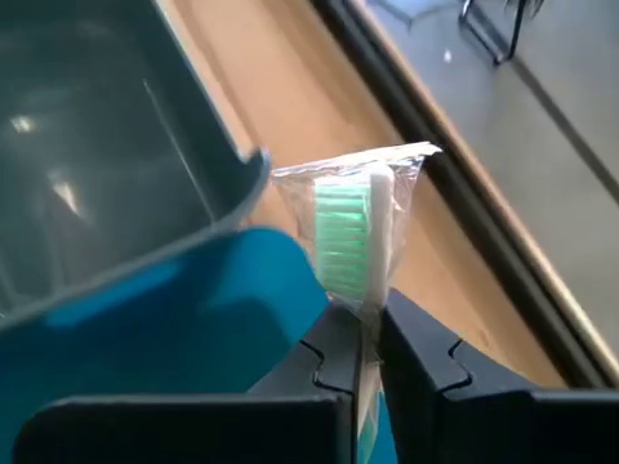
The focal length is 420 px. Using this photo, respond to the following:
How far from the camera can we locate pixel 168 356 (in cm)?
20.2

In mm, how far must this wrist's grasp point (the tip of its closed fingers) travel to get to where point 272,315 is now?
116

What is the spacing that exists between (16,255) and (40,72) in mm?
110

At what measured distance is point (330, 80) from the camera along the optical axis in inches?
11.19

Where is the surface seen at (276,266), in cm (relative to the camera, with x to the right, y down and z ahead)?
(-1.4, 1.5, 18.6)

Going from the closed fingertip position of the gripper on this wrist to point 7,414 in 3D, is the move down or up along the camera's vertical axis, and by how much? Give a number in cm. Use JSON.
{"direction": "down", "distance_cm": 4.4}

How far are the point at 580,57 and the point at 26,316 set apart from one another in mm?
2110

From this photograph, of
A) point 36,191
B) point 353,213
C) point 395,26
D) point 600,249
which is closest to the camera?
point 353,213

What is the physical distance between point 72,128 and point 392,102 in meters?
0.194

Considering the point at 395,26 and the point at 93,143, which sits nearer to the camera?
the point at 93,143

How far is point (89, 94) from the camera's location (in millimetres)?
244

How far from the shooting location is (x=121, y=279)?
0.473 feet

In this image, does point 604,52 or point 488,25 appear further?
point 604,52

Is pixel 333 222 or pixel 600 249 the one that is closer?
pixel 333 222

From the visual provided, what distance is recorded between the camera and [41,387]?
168mm

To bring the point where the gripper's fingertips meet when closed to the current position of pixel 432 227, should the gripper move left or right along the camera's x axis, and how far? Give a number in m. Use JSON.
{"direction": "right", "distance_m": 0.060}

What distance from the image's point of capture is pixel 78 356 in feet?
0.596

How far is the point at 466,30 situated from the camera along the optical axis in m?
1.585

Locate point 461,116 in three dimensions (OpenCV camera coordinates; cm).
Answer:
(52.7, -40.1, 142.0)

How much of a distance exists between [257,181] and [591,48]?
212.0 cm

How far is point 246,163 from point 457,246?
0.144 metres

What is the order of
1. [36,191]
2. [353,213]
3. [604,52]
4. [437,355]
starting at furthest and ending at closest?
[604,52]
[36,191]
[353,213]
[437,355]

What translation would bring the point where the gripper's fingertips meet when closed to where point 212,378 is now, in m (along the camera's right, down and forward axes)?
(-0.063, 0.051, 0.093)

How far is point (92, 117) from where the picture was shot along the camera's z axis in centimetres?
24.0

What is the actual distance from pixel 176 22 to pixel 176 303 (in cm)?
19.1

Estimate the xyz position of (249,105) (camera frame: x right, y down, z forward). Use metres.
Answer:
(-0.037, -0.080, 0.265)

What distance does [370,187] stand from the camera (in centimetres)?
8.7
